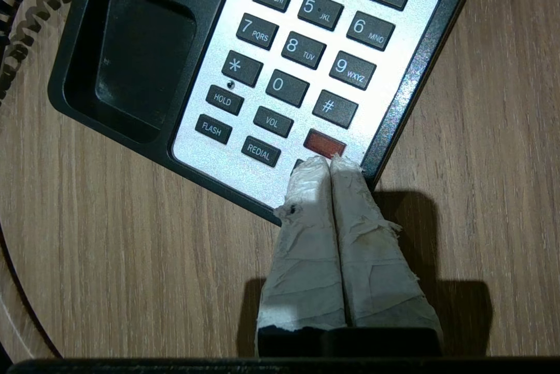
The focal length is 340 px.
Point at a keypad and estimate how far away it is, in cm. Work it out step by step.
Position in the image: (304, 50)
Edge pixels: (285, 42), (321, 57)
Apparent span = sqrt((321 - 285)^2 + (57 - 42)^2) = 39 px
Physical span: about 1.5 cm
Distance from the camera = focal length * physical span / apparent span = 340 * 1.5 / 39 = 13.1 cm
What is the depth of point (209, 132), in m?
0.14
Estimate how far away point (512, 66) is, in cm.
13.5
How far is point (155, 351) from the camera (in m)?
0.17
